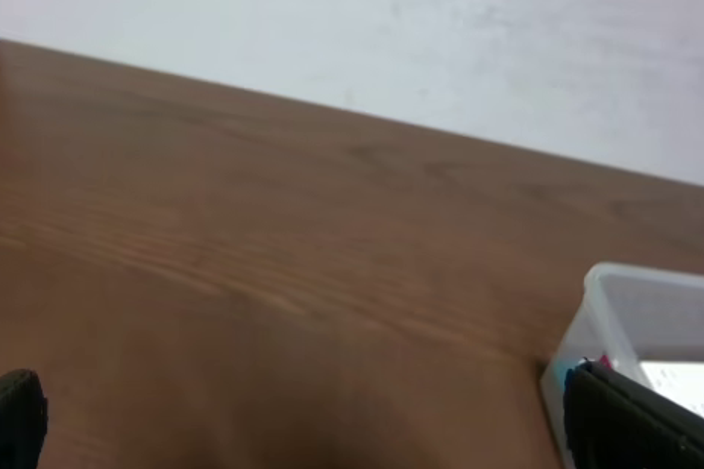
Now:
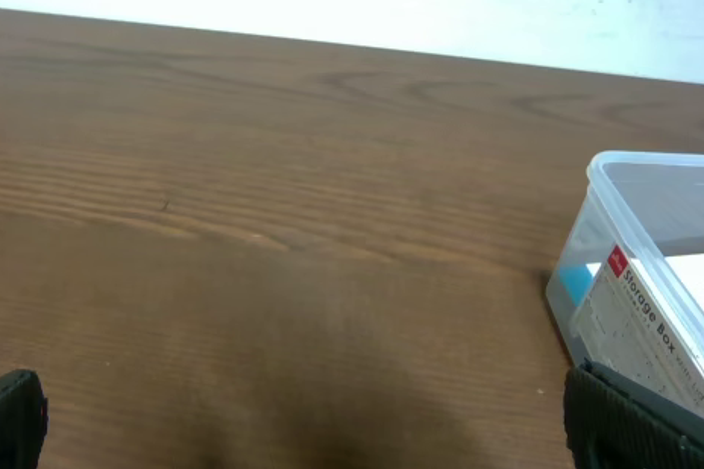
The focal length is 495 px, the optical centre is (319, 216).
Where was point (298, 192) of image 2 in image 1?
[320, 259]
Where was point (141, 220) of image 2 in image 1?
[176, 272]
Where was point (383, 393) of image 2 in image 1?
[383, 463]
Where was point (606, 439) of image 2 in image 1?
on the gripper
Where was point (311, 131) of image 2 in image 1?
[336, 200]
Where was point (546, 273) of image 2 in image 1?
[542, 364]
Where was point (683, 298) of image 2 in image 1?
hidden
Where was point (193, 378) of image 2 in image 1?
[212, 430]
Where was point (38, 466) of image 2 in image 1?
on the gripper
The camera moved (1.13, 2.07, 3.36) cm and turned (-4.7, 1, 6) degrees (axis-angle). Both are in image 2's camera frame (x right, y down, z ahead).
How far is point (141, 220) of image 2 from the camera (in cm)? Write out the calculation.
In image 1: (176, 272)
Lens distortion: small
With the camera's turn undone = (176, 272) rotated by (4.7, -1, -6) degrees = (172, 246)
Disparity in x = 172 - 141 = 31 px
Pixels from centre = 172 - 319 = -147 px
Depth = (focal length * move right - pixels from centre * move ahead) / disparity = (495 * 1.13 - (-147) * 3.36) / 31 = (559.35 - (-493.92)) / 31 = 1053.27 / 31 = 34.0 cm
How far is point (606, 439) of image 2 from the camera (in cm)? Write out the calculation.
In image 1: it moves with the camera, so can't triangulate
Estimated depth ~ 8.0 cm
